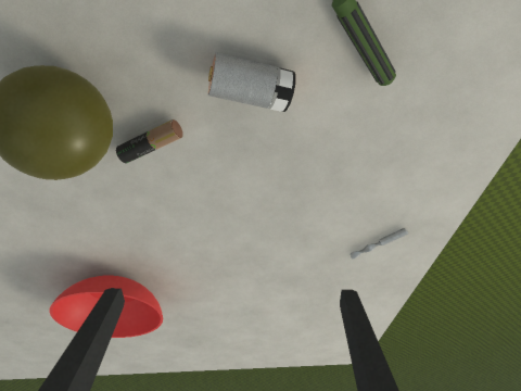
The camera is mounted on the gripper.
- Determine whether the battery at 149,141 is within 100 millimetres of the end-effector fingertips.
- No
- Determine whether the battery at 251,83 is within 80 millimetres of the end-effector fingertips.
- No
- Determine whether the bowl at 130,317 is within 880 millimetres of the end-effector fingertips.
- Yes
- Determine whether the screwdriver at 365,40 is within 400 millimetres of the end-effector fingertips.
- Yes
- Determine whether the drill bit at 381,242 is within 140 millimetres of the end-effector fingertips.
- No
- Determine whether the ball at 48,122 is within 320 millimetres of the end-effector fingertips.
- Yes
